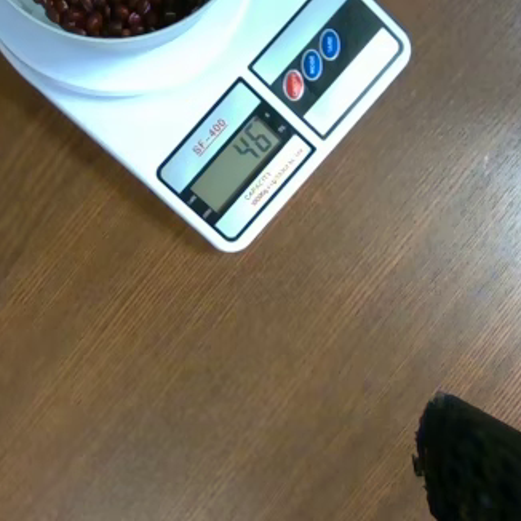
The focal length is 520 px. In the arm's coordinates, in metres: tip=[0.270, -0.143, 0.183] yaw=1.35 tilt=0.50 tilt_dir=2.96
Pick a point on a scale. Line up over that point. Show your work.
Scale: pixel (222, 111)
Going straight down, the gripper lands at: (192, 309)
Error right in the picture ≈ 0.015 m
Error up in the picture ≈ 0.105 m
Picture right, in the arm's axes = (cos(yaw), sin(yaw)) = (cos(1.35), sin(1.35)) = (0.219, 0.976)
Picture up, in the arm's axes = (-sin(yaw), cos(yaw)) = (-0.976, 0.219)
Move = error right · picture right + error up · picture up = 0.015 · (0.219, 0.976) + 0.105 · (-0.976, 0.219) = (-0.099, 0.038) m
Target = tip + move = (0.270, -0.143) + (-0.099, 0.038) = (0.171, -0.105) m
Length of the move = √((-0.099)² + 0.038²) = 0.106 m
Lined up already (within 0.02 m)? 0.106 ≥ 0.02, so no
